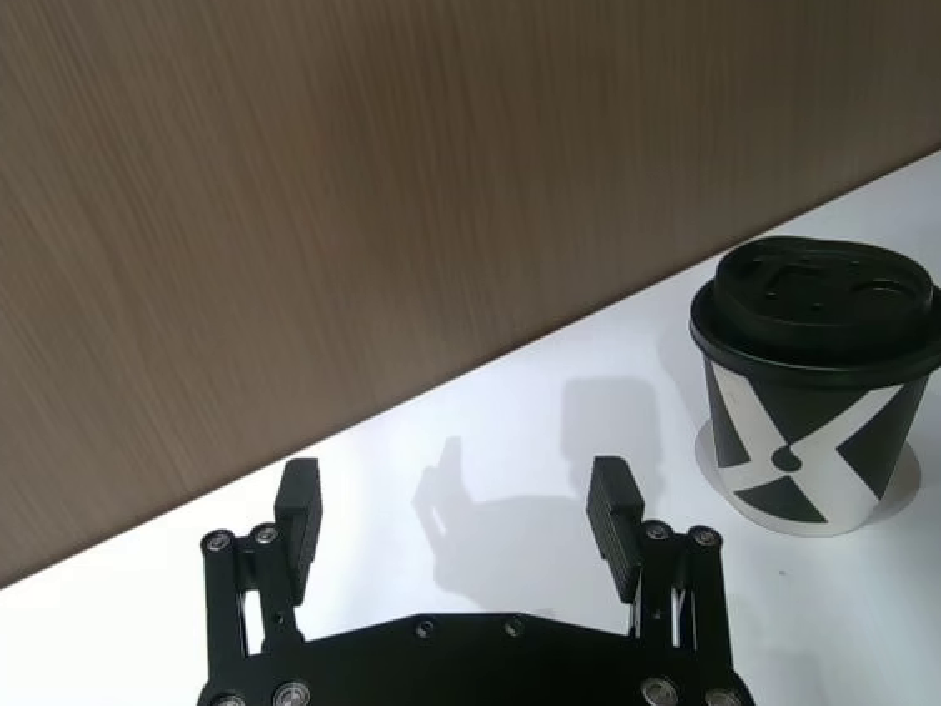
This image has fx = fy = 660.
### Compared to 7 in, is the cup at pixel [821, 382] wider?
No

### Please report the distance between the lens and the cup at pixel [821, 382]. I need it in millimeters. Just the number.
215

